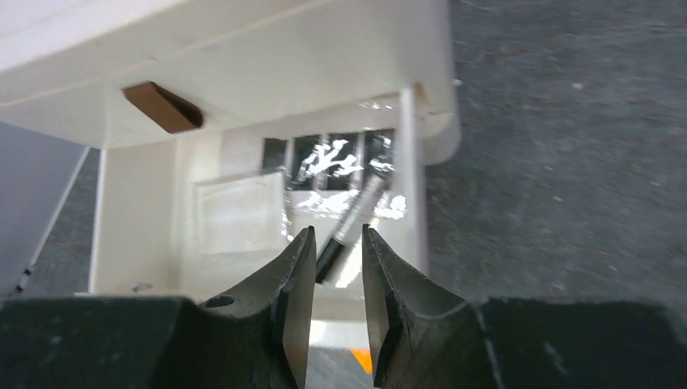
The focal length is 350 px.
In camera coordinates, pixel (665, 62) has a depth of 27.0 cm.
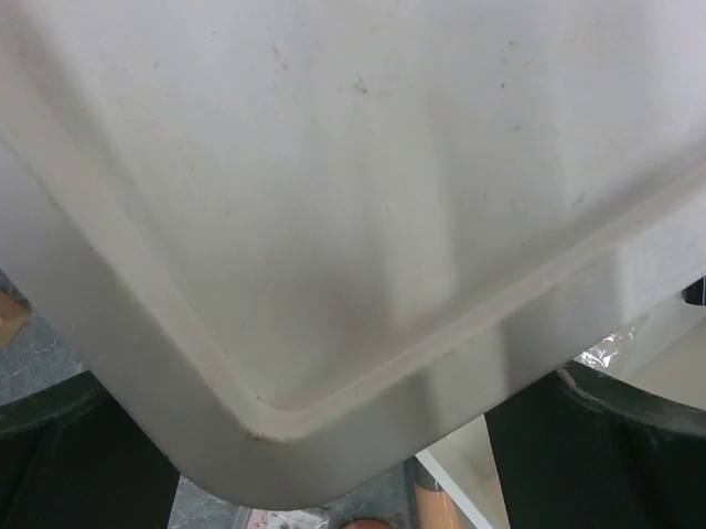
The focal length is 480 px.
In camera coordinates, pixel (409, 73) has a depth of 9.8 cm.
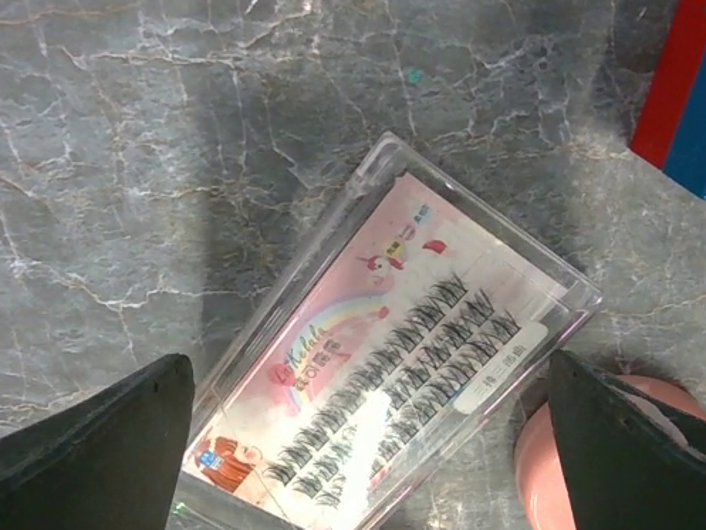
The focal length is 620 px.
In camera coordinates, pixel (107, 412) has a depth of 10.3 cm.
